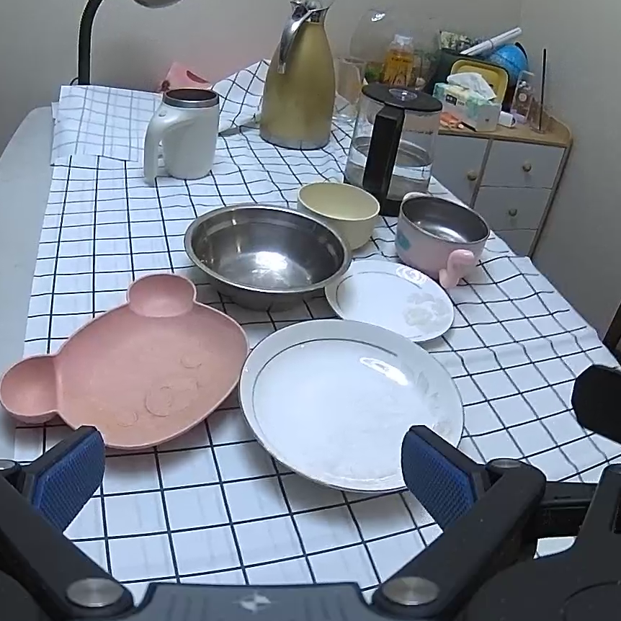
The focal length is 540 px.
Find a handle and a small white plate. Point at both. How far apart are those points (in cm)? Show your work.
Handle: at (459, 266), depth ≈ 60.7 cm
Small white plate: at (390, 300), depth ≈ 63.3 cm
Gap across the image ≈ 9.0 cm
Depth gap = 63.3 - 60.7 = 2.6 cm
Total distance = sqrt(gap across the image^2 + depth gap^2) = sqrt(9.0^2 + 2.6^2) = 9.4 cm
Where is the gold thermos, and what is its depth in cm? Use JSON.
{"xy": [300, 77], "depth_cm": 92.4}
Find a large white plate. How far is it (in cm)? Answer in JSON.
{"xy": [350, 401], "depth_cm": 49.4}
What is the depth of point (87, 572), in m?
0.06
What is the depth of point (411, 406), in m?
0.49
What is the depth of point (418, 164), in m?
0.78
